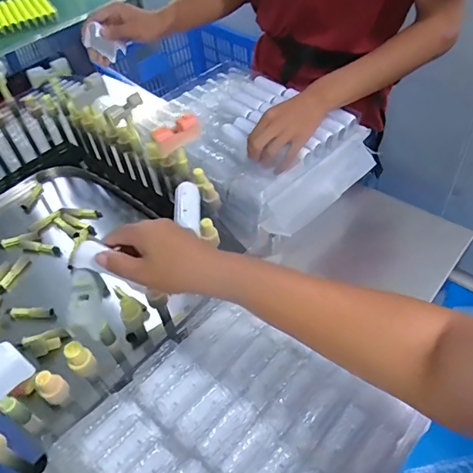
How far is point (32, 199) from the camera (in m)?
0.920
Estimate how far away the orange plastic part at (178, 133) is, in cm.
63.6
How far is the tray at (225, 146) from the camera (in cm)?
83.0
